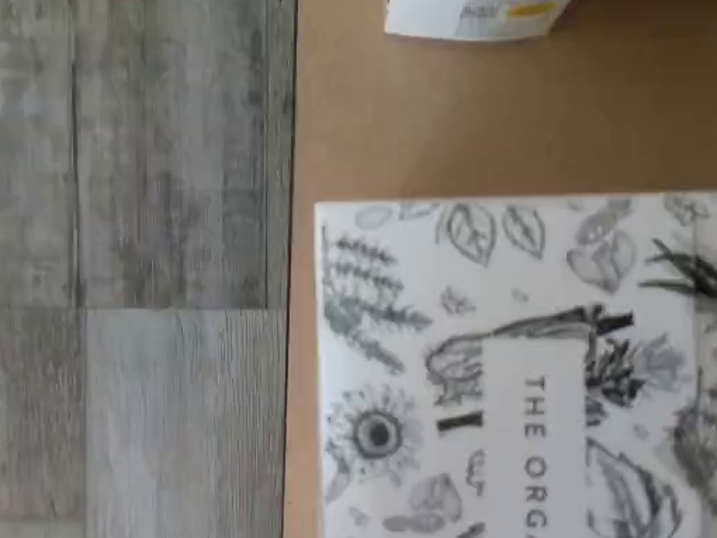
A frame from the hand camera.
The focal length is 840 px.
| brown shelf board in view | Yes. |
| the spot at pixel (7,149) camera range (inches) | 15 |
